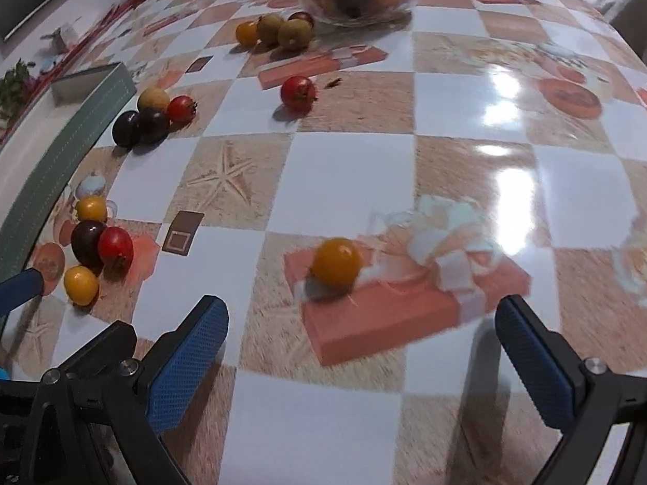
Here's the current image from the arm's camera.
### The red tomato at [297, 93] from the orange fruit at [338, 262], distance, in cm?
Approximately 10.7cm

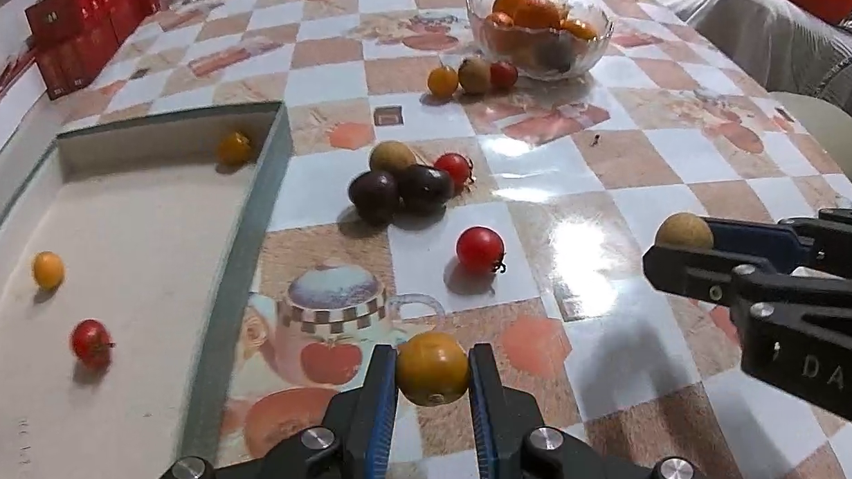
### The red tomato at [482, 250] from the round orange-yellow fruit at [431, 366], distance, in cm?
Approximately 8.9cm

